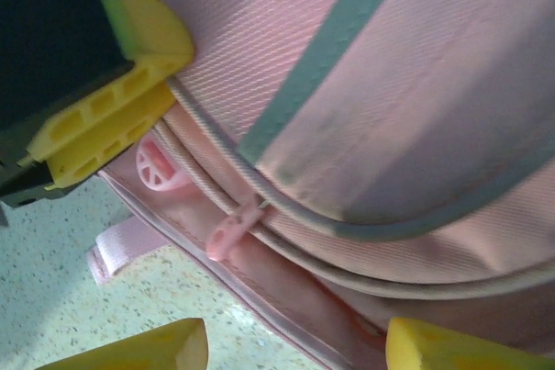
Query: How far is the pink strap at (144, 241) from my fingertips?
A) 0.016 metres
B) 0.074 metres
C) 0.034 metres
D) 0.161 metres
Result: D
